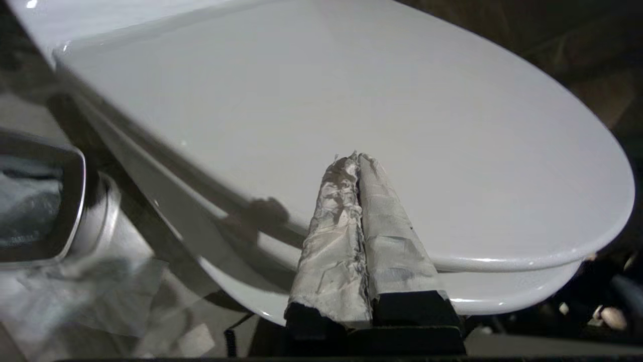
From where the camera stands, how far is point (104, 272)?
2.319ft

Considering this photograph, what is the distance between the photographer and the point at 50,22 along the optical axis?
13.85 inches

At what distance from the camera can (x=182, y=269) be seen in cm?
78.6

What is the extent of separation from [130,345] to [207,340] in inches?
6.23

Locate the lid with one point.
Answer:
[351,100]

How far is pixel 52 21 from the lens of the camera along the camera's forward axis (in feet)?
1.158

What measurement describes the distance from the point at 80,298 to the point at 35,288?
0.256 feet

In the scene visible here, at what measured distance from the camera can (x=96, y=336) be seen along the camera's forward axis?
2.240 feet

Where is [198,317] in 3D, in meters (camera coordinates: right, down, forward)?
(-0.285, 0.308, 0.768)

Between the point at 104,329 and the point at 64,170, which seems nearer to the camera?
the point at 64,170

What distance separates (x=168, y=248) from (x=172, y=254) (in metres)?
0.017

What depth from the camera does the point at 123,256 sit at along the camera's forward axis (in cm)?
73.8

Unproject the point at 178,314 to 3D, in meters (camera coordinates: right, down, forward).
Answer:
(-0.326, 0.296, 0.752)

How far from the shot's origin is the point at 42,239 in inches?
17.92

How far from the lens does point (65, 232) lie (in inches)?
18.13

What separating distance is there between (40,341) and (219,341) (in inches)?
13.59
